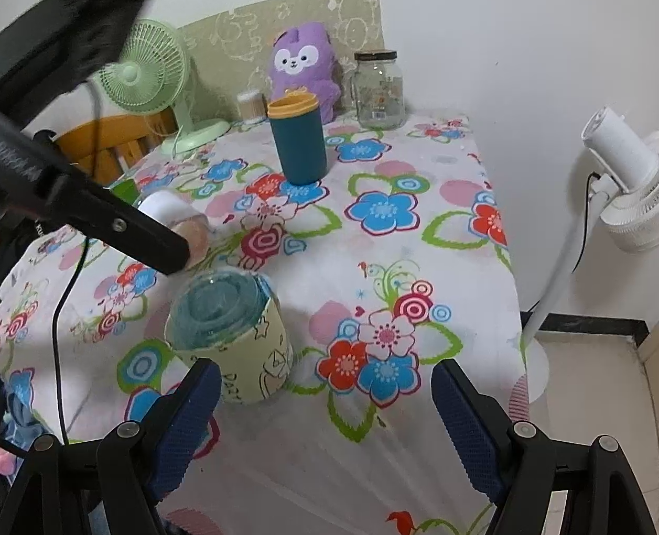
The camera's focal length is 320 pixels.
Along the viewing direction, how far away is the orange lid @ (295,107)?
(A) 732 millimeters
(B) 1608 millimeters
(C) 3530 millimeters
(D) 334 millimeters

D

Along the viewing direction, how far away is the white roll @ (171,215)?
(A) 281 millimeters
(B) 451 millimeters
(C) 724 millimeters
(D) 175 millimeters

A

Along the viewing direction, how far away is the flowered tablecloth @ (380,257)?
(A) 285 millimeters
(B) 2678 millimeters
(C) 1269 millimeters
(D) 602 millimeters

A

